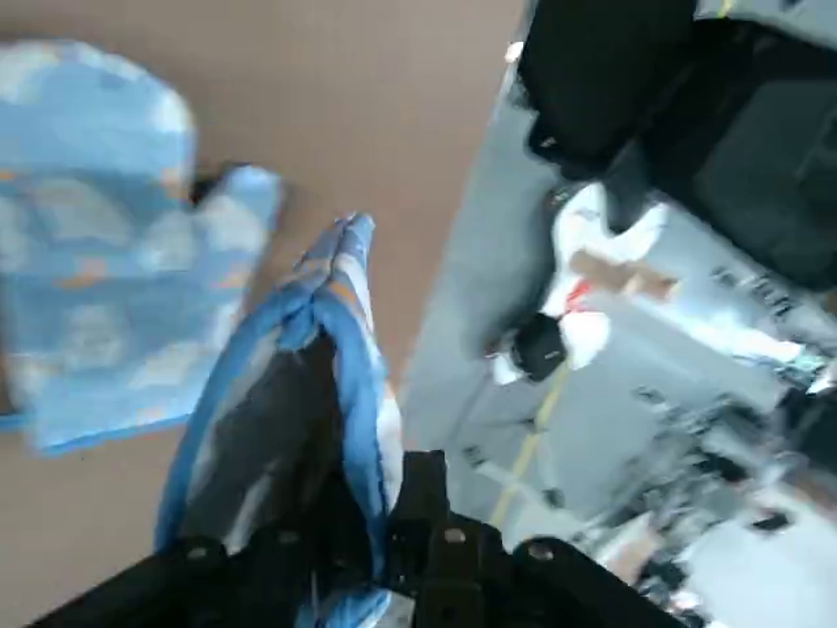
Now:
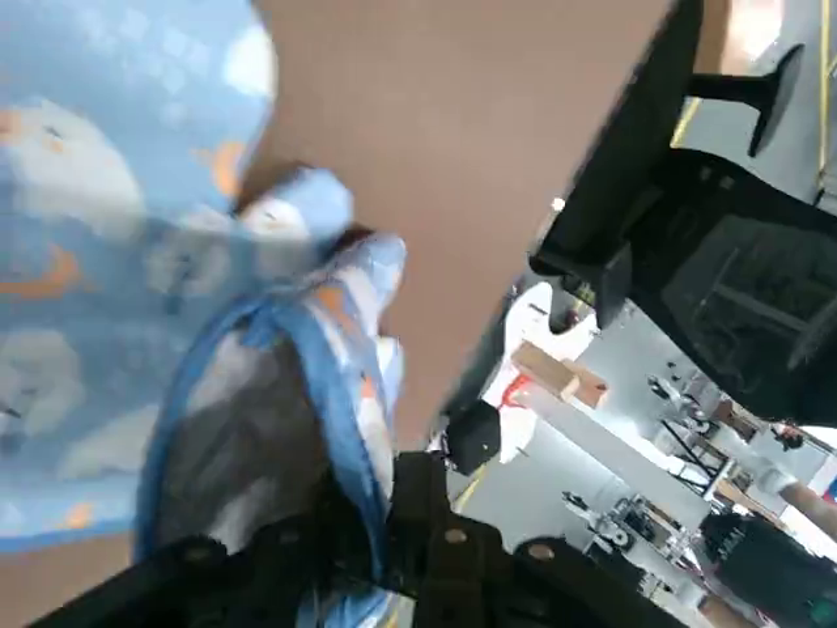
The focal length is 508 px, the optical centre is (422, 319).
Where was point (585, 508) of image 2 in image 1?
[660, 400]
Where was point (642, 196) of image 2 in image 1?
[670, 80]
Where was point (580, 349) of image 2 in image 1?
[647, 245]
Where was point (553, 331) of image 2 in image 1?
[616, 231]
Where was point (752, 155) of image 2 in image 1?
[791, 3]
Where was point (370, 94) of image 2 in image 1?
[270, 101]
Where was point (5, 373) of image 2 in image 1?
[77, 332]
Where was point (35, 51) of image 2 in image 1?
[36, 150]
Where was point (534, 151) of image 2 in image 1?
[442, 99]
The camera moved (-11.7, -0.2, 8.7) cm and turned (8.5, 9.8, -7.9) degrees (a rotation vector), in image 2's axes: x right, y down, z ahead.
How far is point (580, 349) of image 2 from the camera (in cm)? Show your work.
Match in image 1: (647, 245)
Lens distortion: small
Without the rotation = (647, 245) rotated by (-8.5, -9.8, 7.9) degrees = (551, 347)
Shift in x = 551 − 580 = -29 px
Pixels from centre = 551 − 422 = 129 px
Depth = (focal length × move right − pixels from centre × move ahead) / shift = (508 × (-11.7) − 129 × 8.7) / (-29) = (-5943.6 − 1122.3) / (-29) = -7065.9 / (-29) = 243.7 cm
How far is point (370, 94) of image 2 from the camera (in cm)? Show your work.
Match in image 1: (270, 101)
Lens distortion: small
Without the rotation = (270, 101) rotated by (-8.5, -9.8, 7.9) degrees = (208, 150)
Shift in x = 208 − 370 = -162 px
Pixels from centre = 208 − 422 = -214 px
Depth = (focal length × move right − pixels from centre × move ahead) / shift = (508 × (-11.7) − (-214) × 8.7) / (-162) = (-5943.6 − (-1861.8)) / (-162) = -4081.8 / (-162) = 25.2 cm
